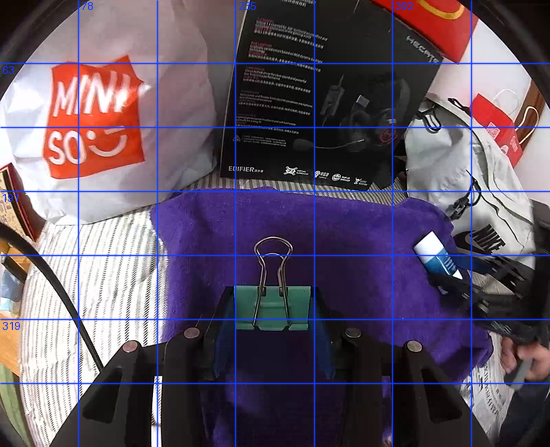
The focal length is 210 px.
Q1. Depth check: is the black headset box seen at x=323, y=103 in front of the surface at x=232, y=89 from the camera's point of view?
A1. No.

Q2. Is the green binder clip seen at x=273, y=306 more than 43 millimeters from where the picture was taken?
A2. Yes.

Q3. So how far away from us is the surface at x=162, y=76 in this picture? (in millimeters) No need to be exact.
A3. 75 millimeters.

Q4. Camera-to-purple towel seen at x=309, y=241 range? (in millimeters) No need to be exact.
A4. 196 millimeters.

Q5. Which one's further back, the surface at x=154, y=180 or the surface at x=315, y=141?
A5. The surface at x=315, y=141.

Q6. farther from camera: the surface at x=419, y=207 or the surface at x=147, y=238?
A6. The surface at x=419, y=207.

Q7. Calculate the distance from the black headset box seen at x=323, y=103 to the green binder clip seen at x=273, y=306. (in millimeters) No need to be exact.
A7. 185 millimeters.

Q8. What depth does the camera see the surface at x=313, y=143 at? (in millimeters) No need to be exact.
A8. 209 millimeters.

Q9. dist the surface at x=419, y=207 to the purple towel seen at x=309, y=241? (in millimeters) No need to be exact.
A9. 181 millimeters.

